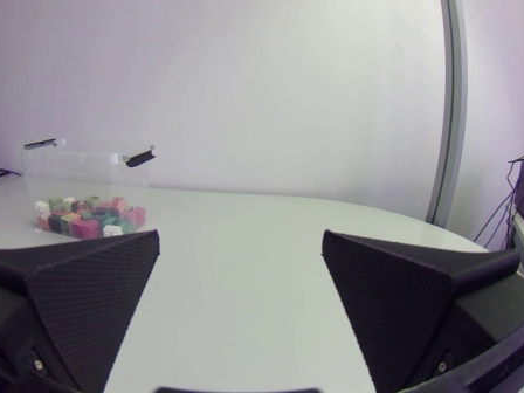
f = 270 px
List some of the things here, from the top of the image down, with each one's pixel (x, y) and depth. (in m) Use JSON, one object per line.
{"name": "clear plastic box", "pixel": [80, 188], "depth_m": 0.403}
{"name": "colorful cube", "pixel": [55, 202], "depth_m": 0.421}
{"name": "colorful cube", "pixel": [42, 211], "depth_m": 0.433}
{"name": "colorful cube", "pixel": [54, 221], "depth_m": 0.437}
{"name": "colorful cube", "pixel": [90, 228], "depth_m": 0.431}

